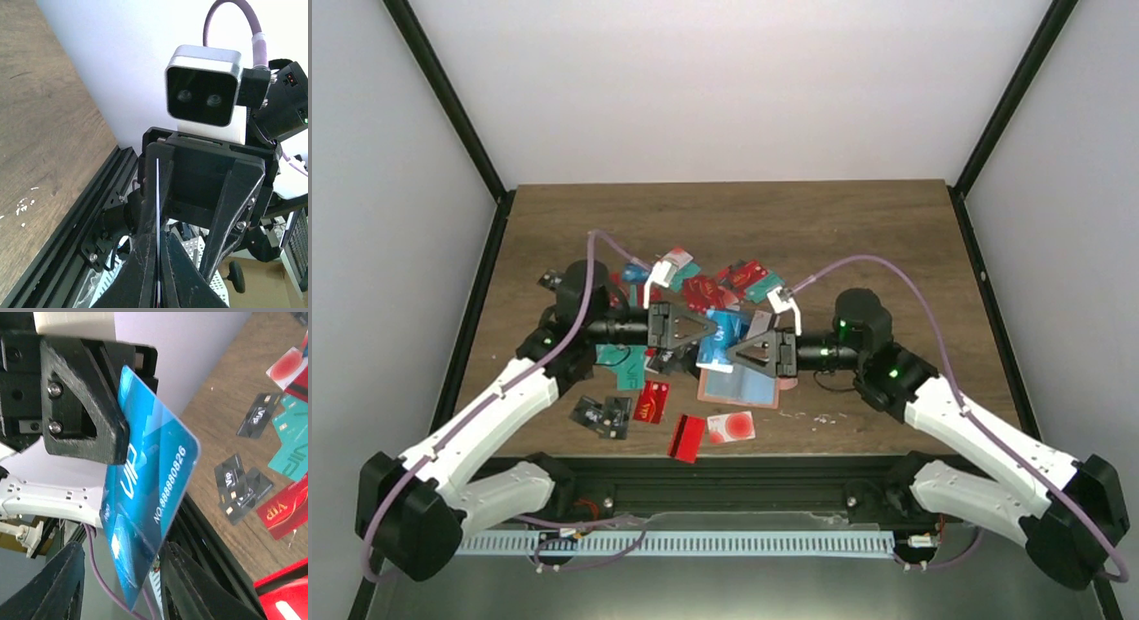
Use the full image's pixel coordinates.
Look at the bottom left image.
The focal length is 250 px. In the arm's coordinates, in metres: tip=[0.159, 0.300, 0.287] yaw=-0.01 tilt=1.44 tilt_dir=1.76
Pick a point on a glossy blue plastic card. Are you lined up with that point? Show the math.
Glossy blue plastic card: at (148, 498)
Spot straight below the gripper: (139, 562)
Gap right in the picture ≈ 0.025 m
Gap up in the picture ≈ 0.008 m
Picture right, in the arm's axes = (cos(yaw), sin(yaw)) = (cos(-0.01), sin(-0.01)) = (1.000, -0.010)
Picture up, in the arm's axes = (-sin(yaw), cos(yaw)) = (0.010, 1.000)
Move = gap right · picture right + gap up · picture up = 0.025 · (1.000, -0.010) + 0.008 · (0.010, 1.000) = (0.025, 0.008) m
Goal = tip + move = (0.159, 0.300) + (0.025, 0.008) = (0.184, 0.308) m
Length of the move = √(0.025² + 0.008²) = 0.026 m
Lined up (within 0.02 m)? 0.026 ≥ 0.02, so no
